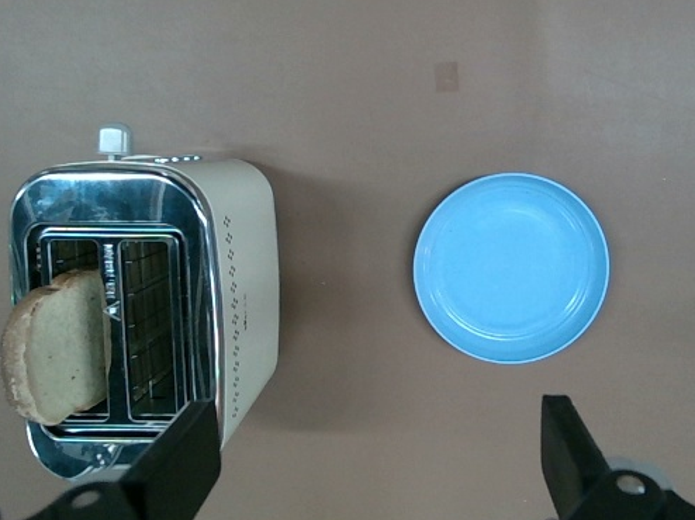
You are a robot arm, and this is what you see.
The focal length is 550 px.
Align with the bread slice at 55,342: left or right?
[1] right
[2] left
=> [2] left
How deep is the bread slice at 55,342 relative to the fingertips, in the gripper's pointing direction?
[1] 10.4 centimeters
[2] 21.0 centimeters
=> [2] 21.0 centimeters
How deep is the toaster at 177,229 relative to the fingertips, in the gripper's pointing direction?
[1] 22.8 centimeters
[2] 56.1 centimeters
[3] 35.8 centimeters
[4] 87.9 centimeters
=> [1] 22.8 centimeters
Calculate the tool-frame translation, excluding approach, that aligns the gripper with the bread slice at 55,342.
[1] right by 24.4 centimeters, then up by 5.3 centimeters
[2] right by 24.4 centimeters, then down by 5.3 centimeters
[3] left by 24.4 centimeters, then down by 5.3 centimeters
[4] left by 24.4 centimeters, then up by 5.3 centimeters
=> [3] left by 24.4 centimeters, then down by 5.3 centimeters
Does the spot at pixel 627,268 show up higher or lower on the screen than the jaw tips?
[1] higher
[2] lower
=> [1] higher
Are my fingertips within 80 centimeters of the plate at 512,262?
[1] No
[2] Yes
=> [2] Yes
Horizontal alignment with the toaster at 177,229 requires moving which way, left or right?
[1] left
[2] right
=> [1] left
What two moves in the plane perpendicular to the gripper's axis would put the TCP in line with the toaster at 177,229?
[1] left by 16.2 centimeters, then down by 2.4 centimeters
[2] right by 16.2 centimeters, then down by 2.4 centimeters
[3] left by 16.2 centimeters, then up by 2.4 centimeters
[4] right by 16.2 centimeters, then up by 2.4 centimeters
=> [3] left by 16.2 centimeters, then up by 2.4 centimeters
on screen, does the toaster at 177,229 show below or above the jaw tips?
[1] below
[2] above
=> [2] above
